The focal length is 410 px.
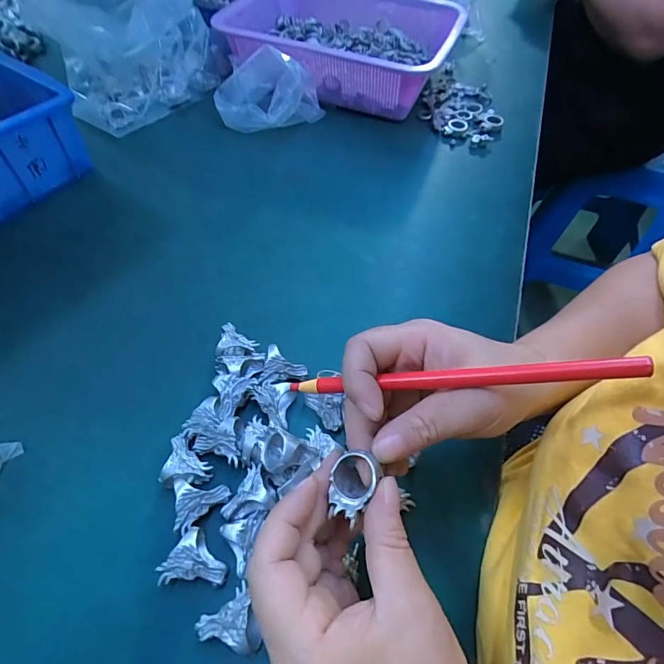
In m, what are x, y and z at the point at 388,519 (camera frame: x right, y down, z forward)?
(0.025, 0.084, 0.184)

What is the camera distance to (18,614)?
0.244 m

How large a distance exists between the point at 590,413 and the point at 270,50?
50.3cm

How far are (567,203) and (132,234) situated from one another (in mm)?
919

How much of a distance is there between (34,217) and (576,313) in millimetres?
520

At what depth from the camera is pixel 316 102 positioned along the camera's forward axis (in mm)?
544

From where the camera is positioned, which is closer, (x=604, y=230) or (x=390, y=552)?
(x=390, y=552)

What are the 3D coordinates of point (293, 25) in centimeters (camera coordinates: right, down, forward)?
(-5.8, -45.9, 61.7)

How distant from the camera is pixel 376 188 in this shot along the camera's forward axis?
47.5 centimetres

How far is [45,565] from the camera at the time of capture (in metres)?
0.256

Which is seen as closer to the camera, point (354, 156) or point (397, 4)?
point (354, 156)

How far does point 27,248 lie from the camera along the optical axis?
421mm

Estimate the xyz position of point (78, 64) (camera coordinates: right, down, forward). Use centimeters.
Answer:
(-34.0, -35.8, 55.2)

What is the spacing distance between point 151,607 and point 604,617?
0.238m

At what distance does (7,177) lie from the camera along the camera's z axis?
0.411 meters

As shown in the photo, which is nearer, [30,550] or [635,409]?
[635,409]

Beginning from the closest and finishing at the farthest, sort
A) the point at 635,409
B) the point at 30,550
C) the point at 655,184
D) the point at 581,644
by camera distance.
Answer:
the point at 581,644
the point at 635,409
the point at 30,550
the point at 655,184

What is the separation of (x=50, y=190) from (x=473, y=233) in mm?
462

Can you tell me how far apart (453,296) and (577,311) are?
129mm

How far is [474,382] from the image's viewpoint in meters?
0.198

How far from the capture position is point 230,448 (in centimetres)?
28.4

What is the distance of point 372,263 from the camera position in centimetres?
41.6

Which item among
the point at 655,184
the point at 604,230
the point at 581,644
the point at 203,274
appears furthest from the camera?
the point at 604,230
